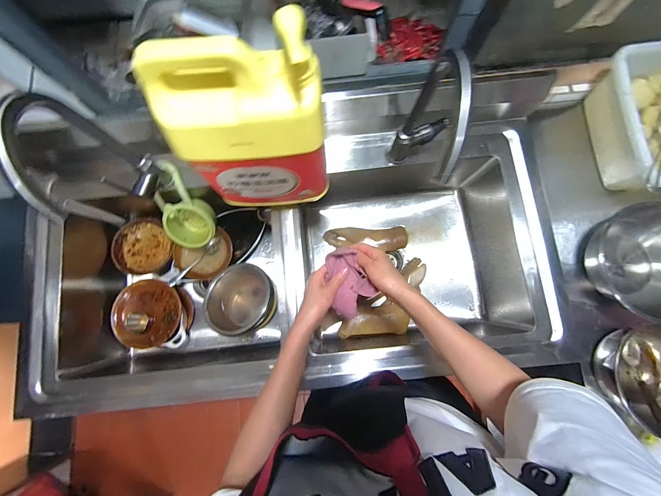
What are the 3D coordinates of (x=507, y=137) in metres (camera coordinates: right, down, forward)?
(0.421, -0.261, 0.680)

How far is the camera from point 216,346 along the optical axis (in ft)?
2.717

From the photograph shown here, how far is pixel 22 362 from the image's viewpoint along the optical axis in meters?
0.618

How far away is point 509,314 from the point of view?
0.714 m

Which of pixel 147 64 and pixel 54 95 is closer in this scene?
pixel 147 64

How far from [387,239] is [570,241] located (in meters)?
0.433

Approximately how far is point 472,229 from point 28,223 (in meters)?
1.145

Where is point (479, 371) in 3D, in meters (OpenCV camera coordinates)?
(0.199, 0.164, 0.382)

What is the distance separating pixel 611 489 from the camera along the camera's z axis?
179 mm

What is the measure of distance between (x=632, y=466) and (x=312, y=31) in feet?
2.604

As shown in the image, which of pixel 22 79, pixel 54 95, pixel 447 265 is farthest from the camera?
pixel 447 265

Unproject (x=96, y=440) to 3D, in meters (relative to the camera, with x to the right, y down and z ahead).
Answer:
(-1.124, 0.926, 1.376)

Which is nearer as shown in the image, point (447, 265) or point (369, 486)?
point (369, 486)

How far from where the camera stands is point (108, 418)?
139.8 cm

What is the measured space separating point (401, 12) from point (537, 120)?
1.568ft

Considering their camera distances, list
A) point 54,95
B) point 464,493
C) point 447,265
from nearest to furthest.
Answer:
1. point 464,493
2. point 54,95
3. point 447,265

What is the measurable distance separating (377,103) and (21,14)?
66.5cm

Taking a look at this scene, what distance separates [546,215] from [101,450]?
206.3 centimetres

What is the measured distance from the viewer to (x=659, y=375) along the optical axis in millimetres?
603

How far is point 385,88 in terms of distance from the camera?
2.100 ft

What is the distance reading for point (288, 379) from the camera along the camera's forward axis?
44.3cm

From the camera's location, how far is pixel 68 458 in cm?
131.6
